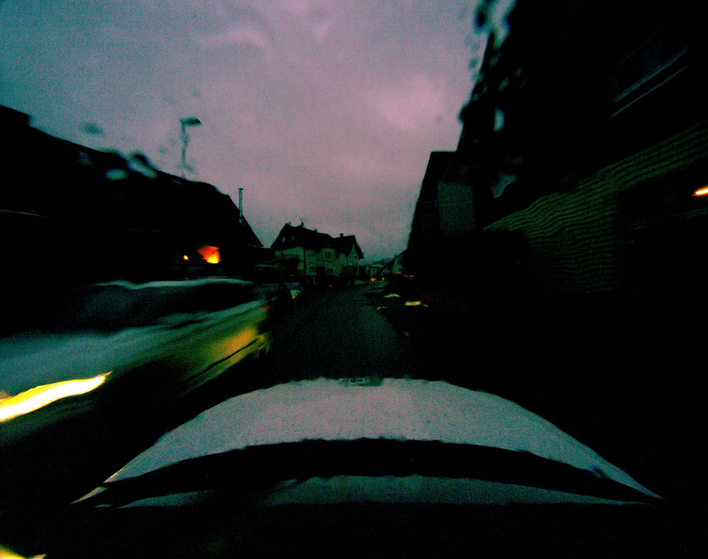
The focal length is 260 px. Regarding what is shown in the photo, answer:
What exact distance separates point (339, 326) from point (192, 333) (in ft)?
19.4

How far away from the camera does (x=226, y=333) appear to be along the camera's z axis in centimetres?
371

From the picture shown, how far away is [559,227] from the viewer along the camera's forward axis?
717 cm

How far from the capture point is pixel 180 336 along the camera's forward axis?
2.96m

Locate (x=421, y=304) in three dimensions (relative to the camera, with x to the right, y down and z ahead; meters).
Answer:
(3.16, 1.35, 13.42)

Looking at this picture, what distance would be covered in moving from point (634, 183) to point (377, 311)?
31.3ft

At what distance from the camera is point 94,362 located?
2327 mm

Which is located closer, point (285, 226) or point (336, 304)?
point (336, 304)

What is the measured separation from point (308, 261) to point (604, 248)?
44031 millimetres

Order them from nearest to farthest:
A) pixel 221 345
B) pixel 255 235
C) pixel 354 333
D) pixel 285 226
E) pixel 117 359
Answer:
pixel 117 359 < pixel 221 345 < pixel 354 333 < pixel 255 235 < pixel 285 226

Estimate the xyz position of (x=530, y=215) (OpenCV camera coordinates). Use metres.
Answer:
(5.36, -1.92, 8.26)

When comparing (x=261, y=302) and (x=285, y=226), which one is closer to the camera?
(x=261, y=302)

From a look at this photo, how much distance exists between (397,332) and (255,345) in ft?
13.7

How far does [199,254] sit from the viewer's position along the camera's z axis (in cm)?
1998

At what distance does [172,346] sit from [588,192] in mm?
8593

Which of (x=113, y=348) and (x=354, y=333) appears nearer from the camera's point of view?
(x=113, y=348)

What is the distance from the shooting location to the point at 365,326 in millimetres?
8773

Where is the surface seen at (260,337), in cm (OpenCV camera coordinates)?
(-178, 106, 480)

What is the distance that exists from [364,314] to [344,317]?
1.26 meters

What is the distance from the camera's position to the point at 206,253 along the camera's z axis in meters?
20.4

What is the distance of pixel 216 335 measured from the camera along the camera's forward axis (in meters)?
3.51

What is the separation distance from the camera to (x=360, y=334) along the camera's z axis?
7.55 m

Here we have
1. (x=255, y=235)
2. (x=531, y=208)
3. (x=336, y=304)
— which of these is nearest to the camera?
(x=531, y=208)
